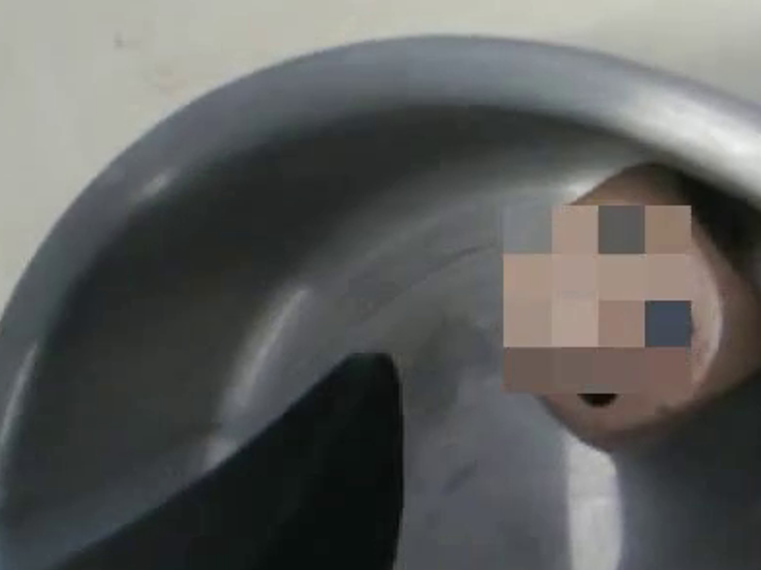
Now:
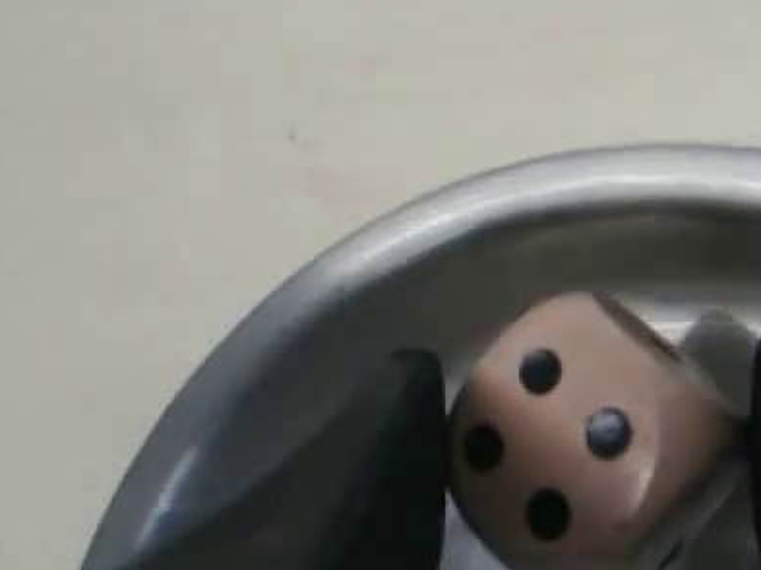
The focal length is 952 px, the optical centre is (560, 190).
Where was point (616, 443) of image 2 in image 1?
on the gripper
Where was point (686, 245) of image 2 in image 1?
moved
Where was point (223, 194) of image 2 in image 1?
[90, 115]
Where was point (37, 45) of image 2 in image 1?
out of view
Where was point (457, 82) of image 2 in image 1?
out of view
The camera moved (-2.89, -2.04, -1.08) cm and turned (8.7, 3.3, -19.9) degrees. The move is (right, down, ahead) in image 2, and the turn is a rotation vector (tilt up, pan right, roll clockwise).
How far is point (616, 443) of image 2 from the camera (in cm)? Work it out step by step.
In image 1: it moves with the camera, so can't triangulate
Estimated depth: about 10.0 cm
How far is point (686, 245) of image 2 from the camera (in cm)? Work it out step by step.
In image 1: it moved, so can't triangulate
Estimated depth: about 13.2 cm
